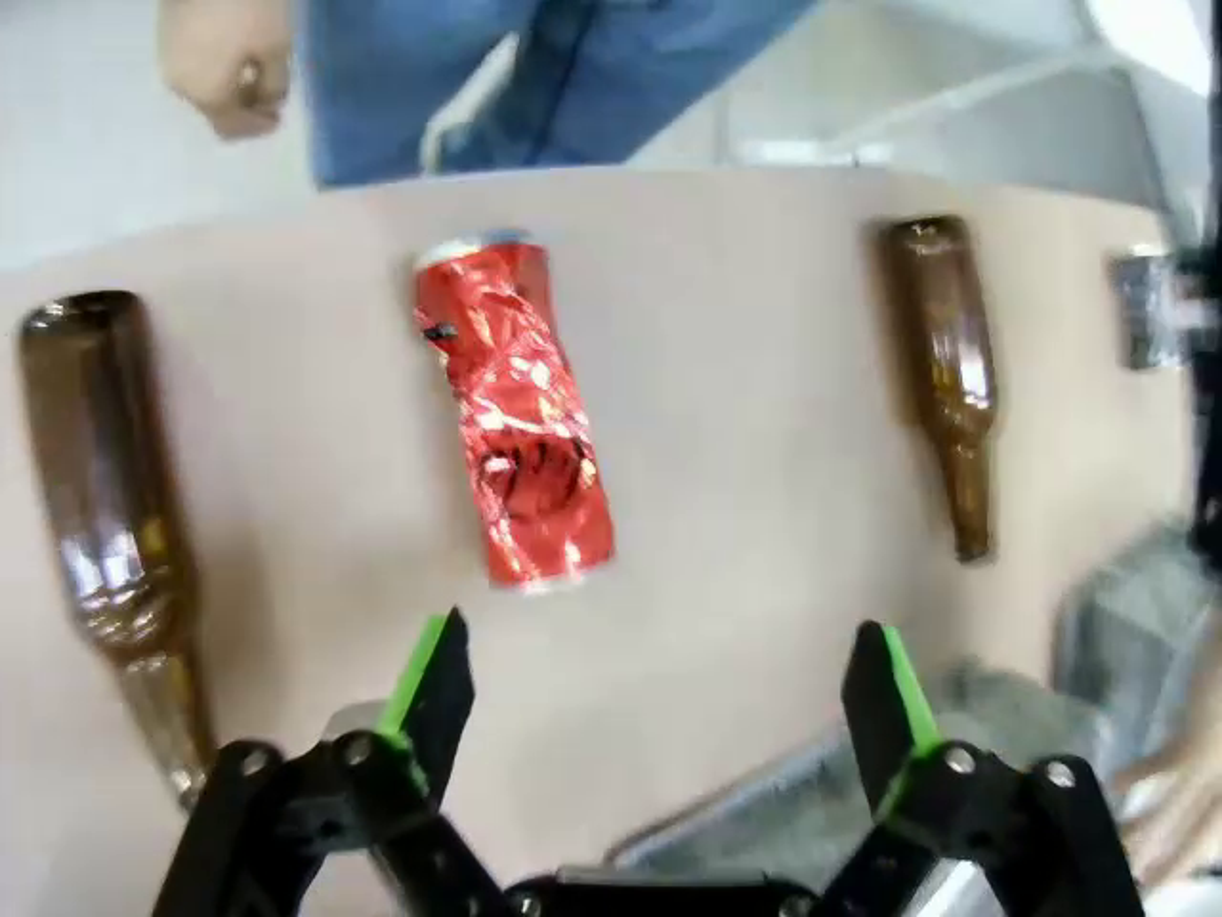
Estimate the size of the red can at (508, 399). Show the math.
Actual size ≈ 12.3 cm
Endpoints: (467, 237), (555, 579)
Apparent size = √((555 - 467)² + (579 - 237)²) = 353 px
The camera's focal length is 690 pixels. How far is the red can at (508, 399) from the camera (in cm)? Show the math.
Distance from the camera = focal length · actual size / apparent size = 690 · 12.3 / 353 = 24.0 cm
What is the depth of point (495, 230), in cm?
27.4
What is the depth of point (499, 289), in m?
0.226
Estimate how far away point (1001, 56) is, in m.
1.607
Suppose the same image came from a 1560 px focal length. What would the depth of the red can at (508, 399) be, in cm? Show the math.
Distance from the camera = focal length · actual size / apparent size = 1560 · 12.3 / 353 = 54.4 cm
